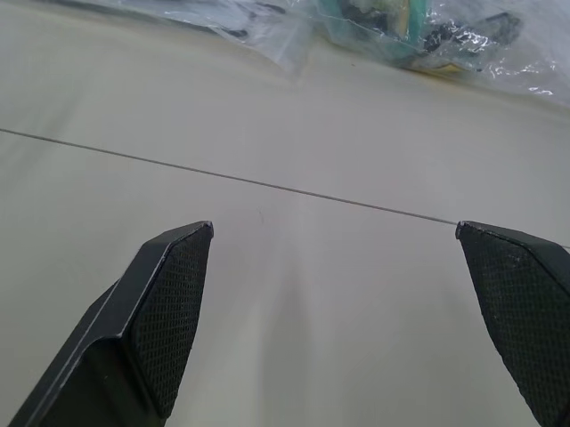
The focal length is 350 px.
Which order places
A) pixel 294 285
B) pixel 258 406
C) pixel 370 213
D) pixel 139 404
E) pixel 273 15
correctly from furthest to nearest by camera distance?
pixel 273 15
pixel 370 213
pixel 294 285
pixel 258 406
pixel 139 404

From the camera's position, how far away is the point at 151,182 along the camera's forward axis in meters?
0.21

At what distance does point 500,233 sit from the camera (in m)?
0.08

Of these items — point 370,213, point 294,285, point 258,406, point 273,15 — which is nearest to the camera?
point 258,406

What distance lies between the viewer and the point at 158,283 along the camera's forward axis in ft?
0.22

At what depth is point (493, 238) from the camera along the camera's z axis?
0.09 meters

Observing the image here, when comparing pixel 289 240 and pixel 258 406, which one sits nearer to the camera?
pixel 258 406

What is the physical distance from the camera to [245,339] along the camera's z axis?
0.498 ft

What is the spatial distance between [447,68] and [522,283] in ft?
1.18

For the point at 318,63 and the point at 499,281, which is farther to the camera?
the point at 318,63

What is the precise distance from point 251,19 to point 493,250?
333 millimetres

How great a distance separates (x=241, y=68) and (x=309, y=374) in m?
0.27

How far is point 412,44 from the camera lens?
0.35 metres

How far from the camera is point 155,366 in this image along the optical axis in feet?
0.21

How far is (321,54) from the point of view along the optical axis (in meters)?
0.37

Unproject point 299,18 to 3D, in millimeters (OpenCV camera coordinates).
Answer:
(19, -191, 343)

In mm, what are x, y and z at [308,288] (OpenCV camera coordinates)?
(14, 38, 175)

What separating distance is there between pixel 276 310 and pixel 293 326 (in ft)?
0.04

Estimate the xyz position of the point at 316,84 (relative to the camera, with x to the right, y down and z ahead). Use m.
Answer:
(0.035, -0.122, 0.334)

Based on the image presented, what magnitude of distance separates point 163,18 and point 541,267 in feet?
1.20

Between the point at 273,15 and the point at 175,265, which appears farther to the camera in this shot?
the point at 273,15

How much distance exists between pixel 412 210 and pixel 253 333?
0.13 meters

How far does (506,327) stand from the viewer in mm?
79
